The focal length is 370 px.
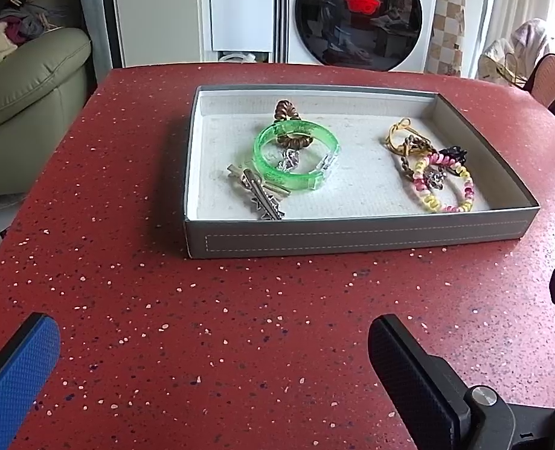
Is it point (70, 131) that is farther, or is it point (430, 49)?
point (430, 49)

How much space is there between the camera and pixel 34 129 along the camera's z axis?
79.7cm

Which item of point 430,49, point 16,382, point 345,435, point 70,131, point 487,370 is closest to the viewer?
point 16,382

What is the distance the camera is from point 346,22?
3.983 ft

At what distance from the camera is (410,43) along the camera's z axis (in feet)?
4.169

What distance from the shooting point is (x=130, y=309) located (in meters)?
0.214

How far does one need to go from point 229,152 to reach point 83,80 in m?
0.937

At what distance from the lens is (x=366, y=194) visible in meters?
0.304

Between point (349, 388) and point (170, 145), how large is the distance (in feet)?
0.900

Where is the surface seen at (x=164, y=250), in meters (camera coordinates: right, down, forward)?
(-0.078, 0.018, 0.251)

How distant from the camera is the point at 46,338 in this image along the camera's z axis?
8.7cm

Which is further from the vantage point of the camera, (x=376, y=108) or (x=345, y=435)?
(x=376, y=108)

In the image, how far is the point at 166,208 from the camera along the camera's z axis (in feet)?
0.930

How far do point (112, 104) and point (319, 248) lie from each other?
1.075ft

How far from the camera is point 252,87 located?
14.89 inches

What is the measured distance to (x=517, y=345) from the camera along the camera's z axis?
0.688ft

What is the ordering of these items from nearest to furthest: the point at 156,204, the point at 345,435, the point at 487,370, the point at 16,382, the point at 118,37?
the point at 16,382
the point at 345,435
the point at 487,370
the point at 156,204
the point at 118,37

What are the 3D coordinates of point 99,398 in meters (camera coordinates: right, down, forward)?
(-0.093, 0.097, 0.170)

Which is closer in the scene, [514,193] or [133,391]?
[133,391]

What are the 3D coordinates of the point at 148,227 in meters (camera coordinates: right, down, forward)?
(-0.096, 0.002, 0.267)

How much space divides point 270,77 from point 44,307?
0.412 m

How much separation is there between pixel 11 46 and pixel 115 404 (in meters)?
1.074

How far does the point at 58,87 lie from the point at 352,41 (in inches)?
40.65
